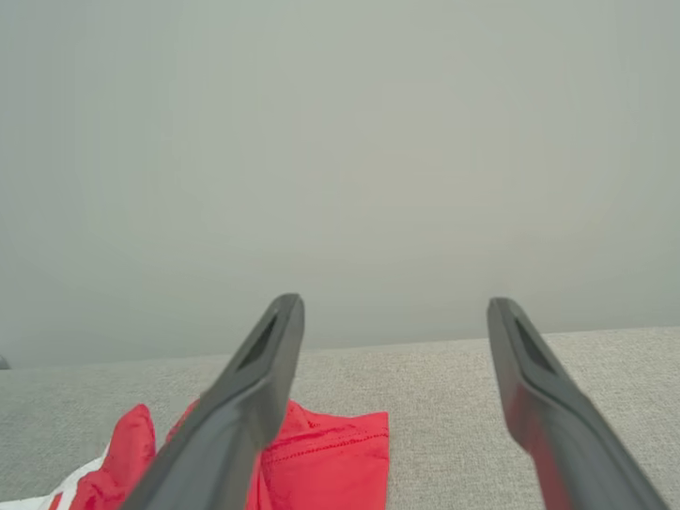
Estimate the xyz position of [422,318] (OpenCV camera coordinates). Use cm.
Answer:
(12.2, 9.5, 67.2)

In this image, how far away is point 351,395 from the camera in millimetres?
371

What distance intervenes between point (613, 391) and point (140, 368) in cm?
42.8

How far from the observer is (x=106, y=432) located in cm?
36.3

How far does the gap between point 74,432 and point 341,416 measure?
0.212m

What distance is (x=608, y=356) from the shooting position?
0.377 meters

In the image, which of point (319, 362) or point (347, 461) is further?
point (319, 362)

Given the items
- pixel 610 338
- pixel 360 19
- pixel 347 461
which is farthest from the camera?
pixel 360 19

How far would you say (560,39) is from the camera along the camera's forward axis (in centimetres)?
50.8

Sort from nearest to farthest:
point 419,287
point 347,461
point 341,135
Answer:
point 347,461 → point 341,135 → point 419,287

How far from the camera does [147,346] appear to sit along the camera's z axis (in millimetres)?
754

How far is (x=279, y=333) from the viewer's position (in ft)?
0.322

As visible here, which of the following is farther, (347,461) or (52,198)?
(52,198)

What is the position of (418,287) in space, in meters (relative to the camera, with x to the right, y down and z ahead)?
(0.113, 0.048, 0.654)

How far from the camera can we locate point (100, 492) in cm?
25.4

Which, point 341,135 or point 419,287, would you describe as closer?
point 341,135

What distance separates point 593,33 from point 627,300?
1.183 feet

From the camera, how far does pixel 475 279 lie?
639 millimetres

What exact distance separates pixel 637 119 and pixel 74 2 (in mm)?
692

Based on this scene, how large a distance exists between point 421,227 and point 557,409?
1.825 feet

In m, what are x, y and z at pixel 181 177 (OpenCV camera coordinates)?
(-0.211, -0.104, 0.639)

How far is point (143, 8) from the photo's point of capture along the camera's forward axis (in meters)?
0.564

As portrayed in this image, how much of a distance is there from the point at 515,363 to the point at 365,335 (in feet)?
2.021
